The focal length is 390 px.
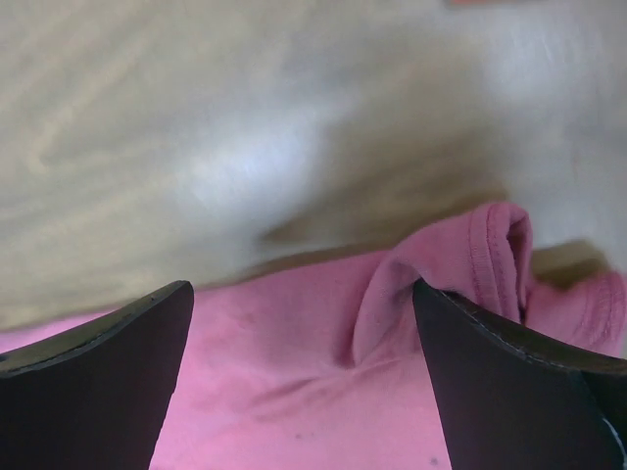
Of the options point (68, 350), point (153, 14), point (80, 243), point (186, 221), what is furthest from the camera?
point (80, 243)

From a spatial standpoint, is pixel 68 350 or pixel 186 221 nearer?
pixel 68 350

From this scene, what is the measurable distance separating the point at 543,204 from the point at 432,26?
0.070 meters

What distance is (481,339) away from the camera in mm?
89

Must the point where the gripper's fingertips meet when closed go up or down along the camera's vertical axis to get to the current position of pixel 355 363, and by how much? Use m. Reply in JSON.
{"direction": "down", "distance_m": 0.034}

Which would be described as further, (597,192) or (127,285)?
(127,285)

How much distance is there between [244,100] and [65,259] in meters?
0.135

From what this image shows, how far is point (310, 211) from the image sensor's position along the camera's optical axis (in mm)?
156

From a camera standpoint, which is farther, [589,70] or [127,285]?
[127,285]

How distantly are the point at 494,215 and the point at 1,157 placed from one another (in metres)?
0.227

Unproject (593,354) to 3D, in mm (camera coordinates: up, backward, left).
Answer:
(-23, -75, -55)

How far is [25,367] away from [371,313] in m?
0.108

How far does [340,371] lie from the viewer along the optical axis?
0.166 meters

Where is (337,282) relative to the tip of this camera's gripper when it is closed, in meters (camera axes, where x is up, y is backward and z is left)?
(0.001, -0.007, -0.014)

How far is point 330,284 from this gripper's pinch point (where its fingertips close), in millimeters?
14

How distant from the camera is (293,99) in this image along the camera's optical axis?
0.469ft

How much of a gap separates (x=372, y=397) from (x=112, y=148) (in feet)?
0.528

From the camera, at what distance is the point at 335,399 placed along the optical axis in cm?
17.8

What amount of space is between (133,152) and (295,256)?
0.278ft

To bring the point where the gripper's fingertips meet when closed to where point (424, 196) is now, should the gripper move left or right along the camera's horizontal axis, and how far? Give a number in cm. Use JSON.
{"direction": "right", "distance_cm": 4.5}

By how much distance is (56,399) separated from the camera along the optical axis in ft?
0.235

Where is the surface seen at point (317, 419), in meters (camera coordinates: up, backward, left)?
(-0.088, -0.185, -0.001)

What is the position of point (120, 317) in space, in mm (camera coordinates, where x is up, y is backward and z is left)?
(-21, -102, 52)

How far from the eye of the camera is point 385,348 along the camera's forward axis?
15.8 centimetres

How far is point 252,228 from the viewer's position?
0.545 feet

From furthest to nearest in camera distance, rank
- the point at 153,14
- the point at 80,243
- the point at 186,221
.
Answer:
the point at 80,243 → the point at 186,221 → the point at 153,14

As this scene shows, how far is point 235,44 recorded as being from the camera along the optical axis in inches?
5.58
